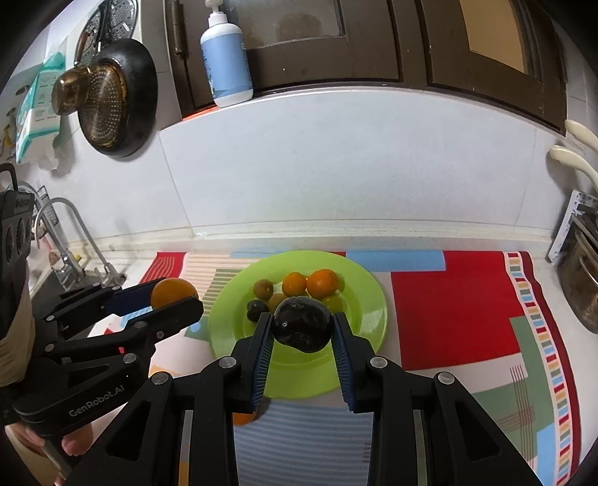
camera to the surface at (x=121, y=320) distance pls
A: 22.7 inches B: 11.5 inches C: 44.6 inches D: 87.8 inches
B
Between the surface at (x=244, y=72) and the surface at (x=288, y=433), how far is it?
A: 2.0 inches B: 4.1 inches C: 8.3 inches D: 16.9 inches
D
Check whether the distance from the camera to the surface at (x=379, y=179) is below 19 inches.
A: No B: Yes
B
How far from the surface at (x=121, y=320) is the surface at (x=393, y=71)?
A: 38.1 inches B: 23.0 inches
B
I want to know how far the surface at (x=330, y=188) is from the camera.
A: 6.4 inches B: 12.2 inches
B
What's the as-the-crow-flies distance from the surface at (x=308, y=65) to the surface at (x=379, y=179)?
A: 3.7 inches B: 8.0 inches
B
